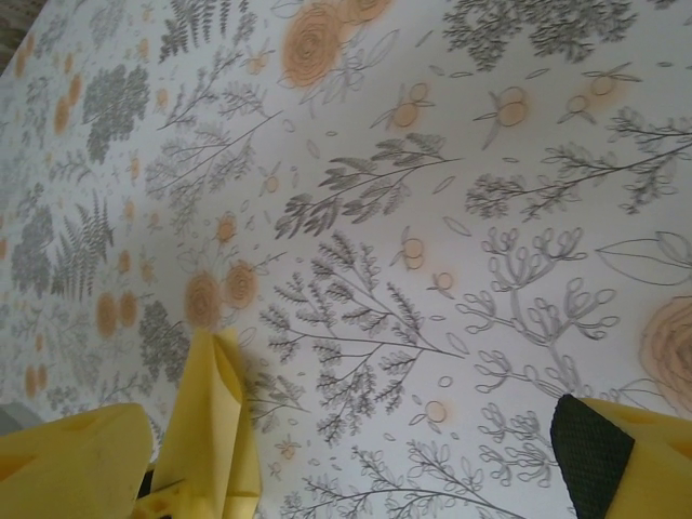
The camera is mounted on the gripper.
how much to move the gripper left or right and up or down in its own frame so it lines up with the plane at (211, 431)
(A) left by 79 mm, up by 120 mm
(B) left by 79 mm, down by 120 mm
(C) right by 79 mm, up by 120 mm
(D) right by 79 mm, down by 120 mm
(B) left by 79 mm, down by 120 mm
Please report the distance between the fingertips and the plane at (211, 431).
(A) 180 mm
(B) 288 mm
(A) 180 mm
